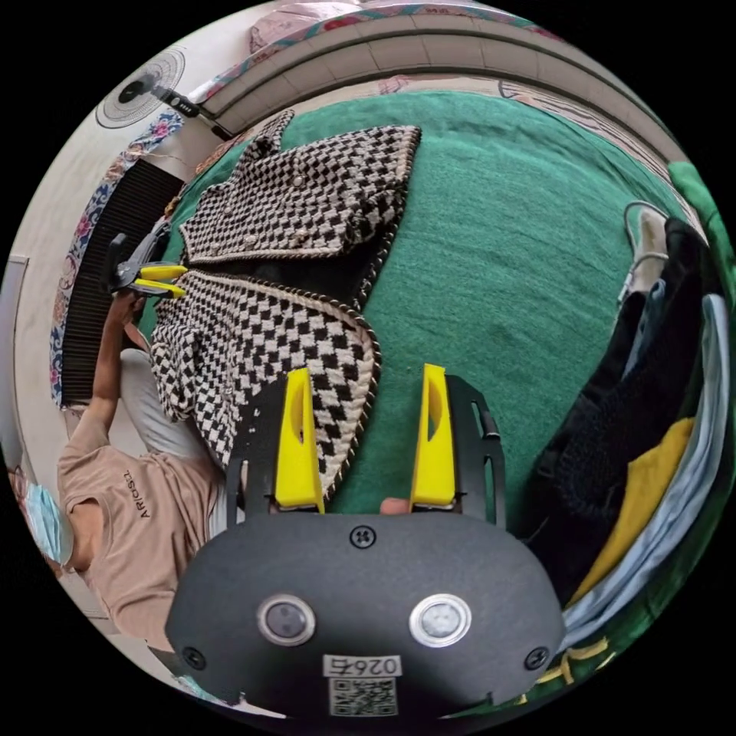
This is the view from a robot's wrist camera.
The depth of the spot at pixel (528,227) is 18.8 centimetres.
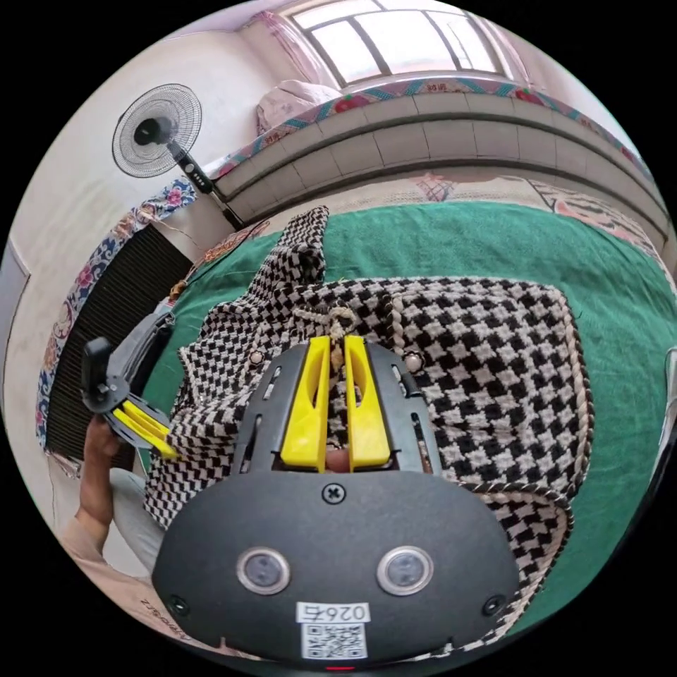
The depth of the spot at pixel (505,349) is 16.3 centimetres.
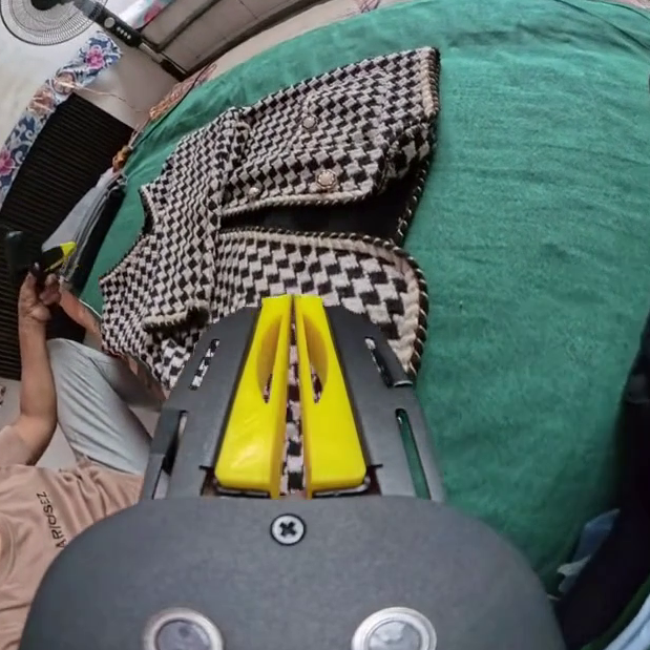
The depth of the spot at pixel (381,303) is 28.6 centimetres.
